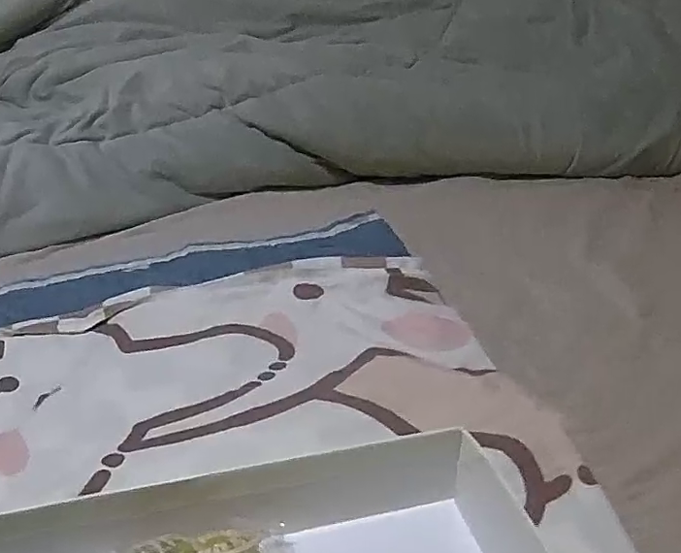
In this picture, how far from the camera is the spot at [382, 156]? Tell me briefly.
Roughly 0.819 meters from the viewpoint.

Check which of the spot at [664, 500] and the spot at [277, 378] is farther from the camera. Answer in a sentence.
The spot at [277, 378] is the farther one.

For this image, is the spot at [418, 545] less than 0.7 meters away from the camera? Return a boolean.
True

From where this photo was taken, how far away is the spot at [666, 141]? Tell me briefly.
0.897 meters.

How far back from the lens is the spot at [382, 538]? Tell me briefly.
Looks like 0.364 meters.

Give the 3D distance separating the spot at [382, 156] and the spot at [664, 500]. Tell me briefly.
Straight line: 0.510 meters.

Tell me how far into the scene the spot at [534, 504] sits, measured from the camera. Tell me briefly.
0.370 meters, roughly.

